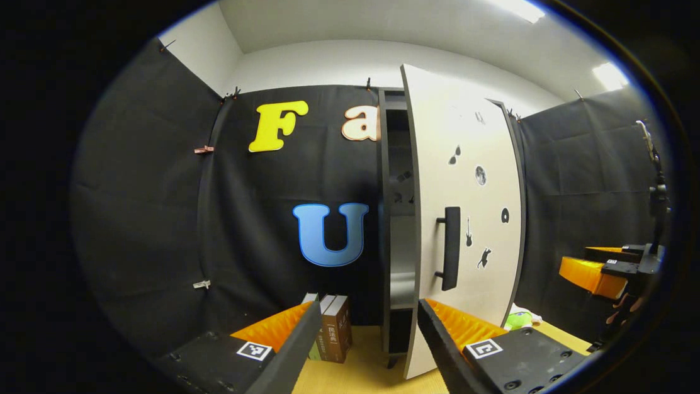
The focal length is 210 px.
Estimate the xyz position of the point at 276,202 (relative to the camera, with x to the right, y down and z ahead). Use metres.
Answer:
(-0.321, 0.026, 0.831)

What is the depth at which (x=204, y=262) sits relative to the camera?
2.262 feet

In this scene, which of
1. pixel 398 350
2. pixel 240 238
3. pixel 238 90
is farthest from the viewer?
pixel 238 90

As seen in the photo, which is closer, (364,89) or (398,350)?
(398,350)

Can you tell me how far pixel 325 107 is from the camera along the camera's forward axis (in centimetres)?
91.2

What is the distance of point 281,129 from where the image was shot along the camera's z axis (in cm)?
87.4

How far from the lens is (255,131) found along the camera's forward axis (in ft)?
2.833

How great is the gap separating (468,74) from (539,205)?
3.564ft

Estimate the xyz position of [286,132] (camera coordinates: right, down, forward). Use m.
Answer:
(-0.300, -0.345, 0.871)

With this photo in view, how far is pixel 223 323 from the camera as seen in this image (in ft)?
2.131

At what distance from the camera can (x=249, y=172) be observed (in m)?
0.831

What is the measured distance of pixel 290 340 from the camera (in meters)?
0.082

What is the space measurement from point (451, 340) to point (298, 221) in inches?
31.64

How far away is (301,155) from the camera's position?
86.8 centimetres

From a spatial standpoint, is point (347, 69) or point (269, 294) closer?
point (269, 294)

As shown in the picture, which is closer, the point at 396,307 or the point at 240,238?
the point at 396,307

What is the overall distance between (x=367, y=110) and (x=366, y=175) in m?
0.394

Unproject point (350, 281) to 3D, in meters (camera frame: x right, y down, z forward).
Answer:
(-0.002, 0.411, 0.801)

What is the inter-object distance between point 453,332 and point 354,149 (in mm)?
880

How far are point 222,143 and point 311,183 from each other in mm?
519

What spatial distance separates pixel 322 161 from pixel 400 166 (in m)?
0.340

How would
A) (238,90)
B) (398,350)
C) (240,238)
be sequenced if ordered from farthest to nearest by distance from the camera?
1. (238,90)
2. (240,238)
3. (398,350)

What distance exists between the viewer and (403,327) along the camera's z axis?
0.413m
